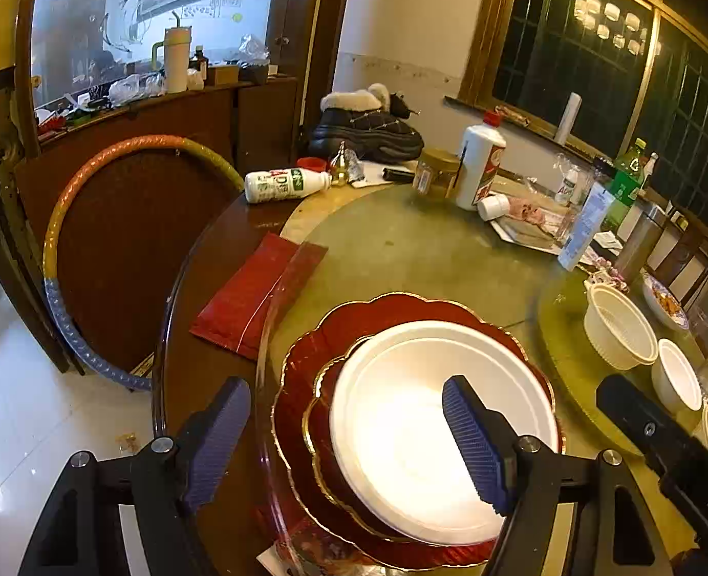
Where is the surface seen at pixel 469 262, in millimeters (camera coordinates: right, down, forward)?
(162, -37, 423)

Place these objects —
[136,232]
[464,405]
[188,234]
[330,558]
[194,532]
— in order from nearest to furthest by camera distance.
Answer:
[194,532]
[464,405]
[330,558]
[136,232]
[188,234]

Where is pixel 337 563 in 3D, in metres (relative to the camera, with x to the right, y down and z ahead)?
(-0.009, 0.164, 0.135)

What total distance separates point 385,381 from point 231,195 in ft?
3.728

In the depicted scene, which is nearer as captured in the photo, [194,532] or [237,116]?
[194,532]

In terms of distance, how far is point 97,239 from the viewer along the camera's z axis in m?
0.705

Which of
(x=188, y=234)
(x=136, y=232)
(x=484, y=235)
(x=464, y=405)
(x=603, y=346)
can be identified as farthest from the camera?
(x=188, y=234)

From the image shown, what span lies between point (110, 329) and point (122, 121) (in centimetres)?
67.5

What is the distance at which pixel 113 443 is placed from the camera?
2.321ft

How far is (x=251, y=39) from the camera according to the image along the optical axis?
0.923 m

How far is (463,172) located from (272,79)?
1.096 metres

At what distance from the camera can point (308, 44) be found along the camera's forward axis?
115.9cm

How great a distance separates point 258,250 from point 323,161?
0.822ft

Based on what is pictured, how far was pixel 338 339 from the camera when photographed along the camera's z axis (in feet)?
0.703

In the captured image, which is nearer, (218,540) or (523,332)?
(218,540)

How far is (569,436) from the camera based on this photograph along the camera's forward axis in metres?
0.264

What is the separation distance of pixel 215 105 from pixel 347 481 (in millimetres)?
1221

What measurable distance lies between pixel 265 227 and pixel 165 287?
810 mm

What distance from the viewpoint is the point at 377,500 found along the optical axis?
0.118 meters

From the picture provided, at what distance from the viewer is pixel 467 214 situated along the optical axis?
1.717ft

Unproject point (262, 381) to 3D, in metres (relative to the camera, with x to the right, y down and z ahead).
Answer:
(-0.075, 0.077, 0.245)

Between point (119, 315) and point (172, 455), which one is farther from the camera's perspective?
point (119, 315)

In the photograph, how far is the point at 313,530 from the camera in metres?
0.151
